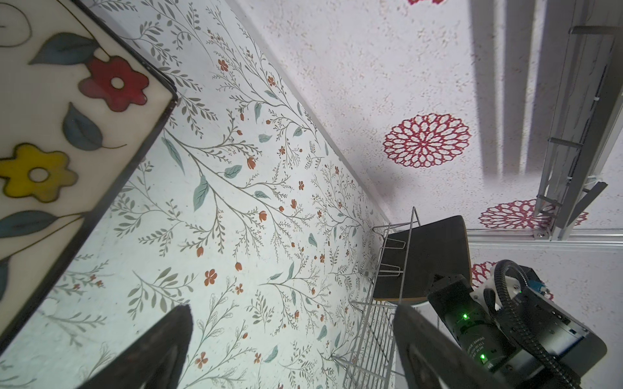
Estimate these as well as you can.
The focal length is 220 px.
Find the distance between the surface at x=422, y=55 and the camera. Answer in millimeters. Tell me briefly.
The surface at x=422, y=55 lies at roughly 355mm from the camera.
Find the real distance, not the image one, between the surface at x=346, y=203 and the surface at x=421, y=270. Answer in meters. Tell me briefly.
From the surface at x=346, y=203 to the surface at x=421, y=270 it is 0.204m.
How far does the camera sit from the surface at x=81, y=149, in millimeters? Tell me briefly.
The camera sees the surface at x=81, y=149 at a depth of 152mm.
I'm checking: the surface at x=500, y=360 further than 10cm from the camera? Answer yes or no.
Yes
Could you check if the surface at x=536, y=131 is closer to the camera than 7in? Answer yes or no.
No
